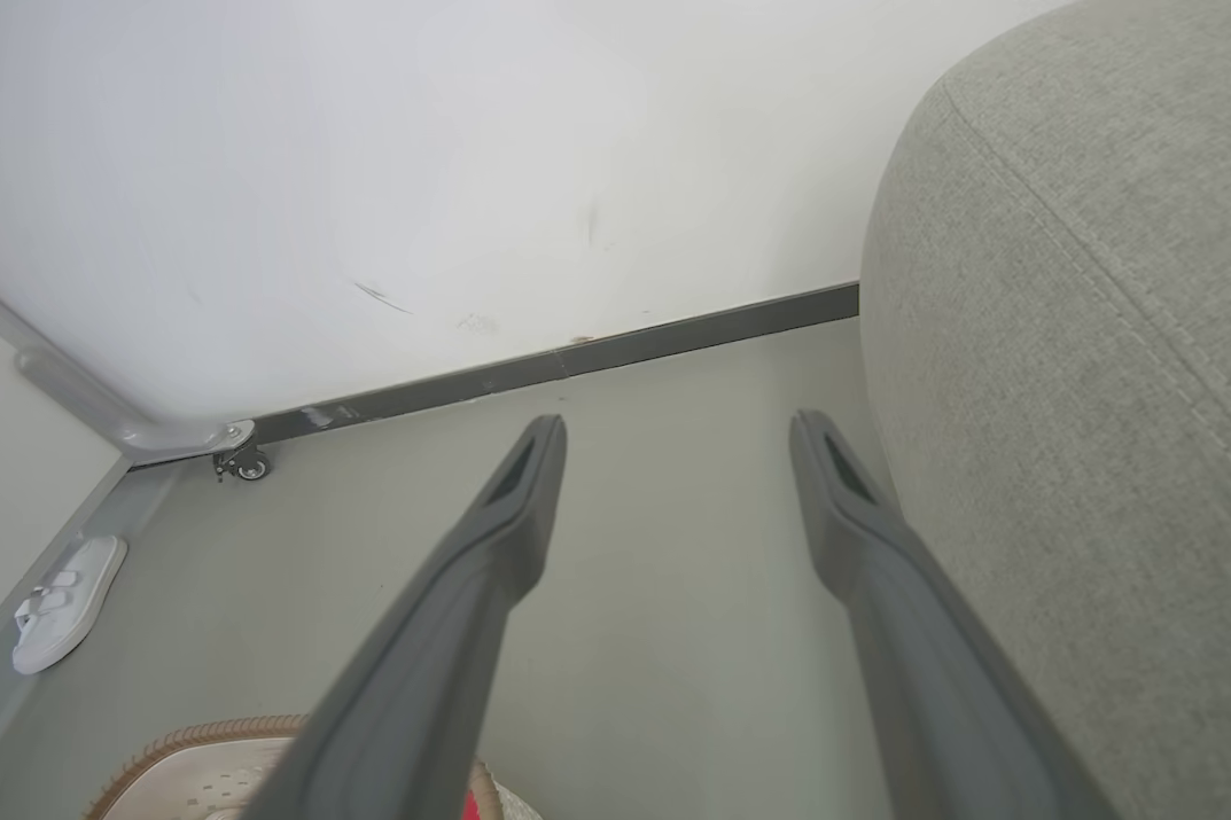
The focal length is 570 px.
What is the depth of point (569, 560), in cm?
53.1
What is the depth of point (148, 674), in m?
0.586
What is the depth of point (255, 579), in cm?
63.4
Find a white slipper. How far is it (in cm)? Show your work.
Position in the image: (62, 601)
Edges: (47, 583), (92, 627)
Size in the image = √((92 − 47)² + (627 − 583)²) = 63 px
Physical size ≈ 7.4 cm
Distance = focal length × physical size ÷ size in the image = 570 × 7.4 ÷ 63 = 67.0 cm
